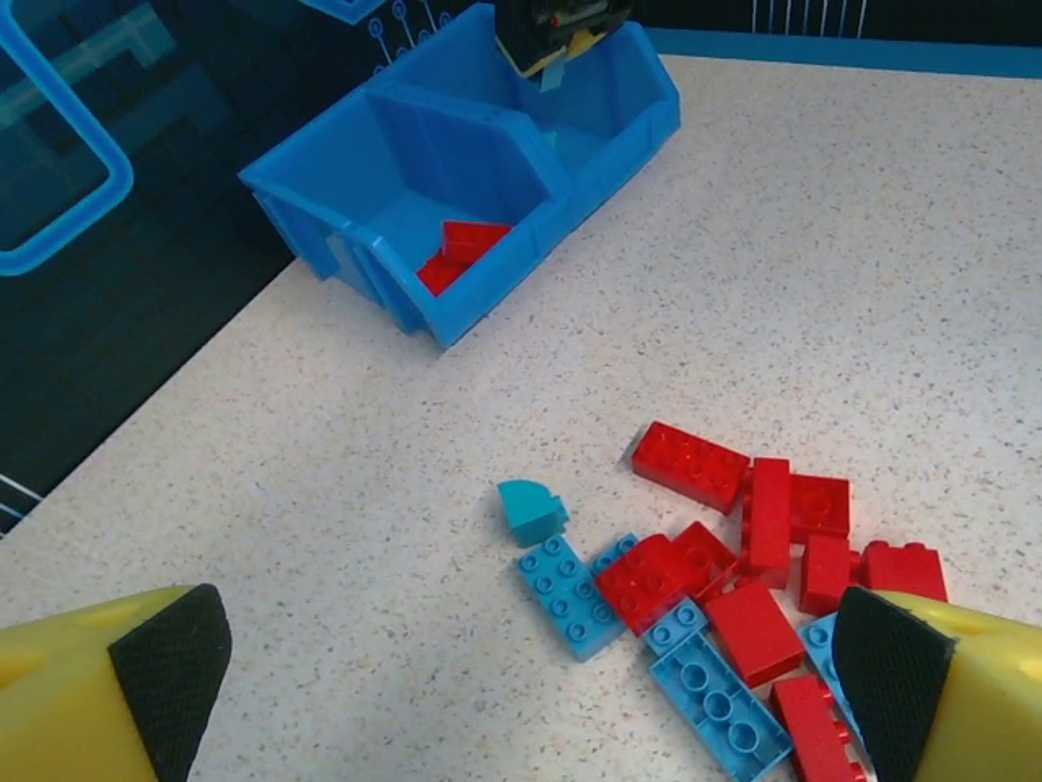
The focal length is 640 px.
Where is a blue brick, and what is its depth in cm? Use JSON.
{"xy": [686, 619], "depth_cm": 32.2}
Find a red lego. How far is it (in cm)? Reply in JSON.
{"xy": [678, 460], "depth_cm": 37.7}
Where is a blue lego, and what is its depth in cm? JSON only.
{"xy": [746, 740], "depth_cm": 28.6}
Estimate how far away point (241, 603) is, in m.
0.42
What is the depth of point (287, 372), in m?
0.54
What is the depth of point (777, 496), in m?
0.34
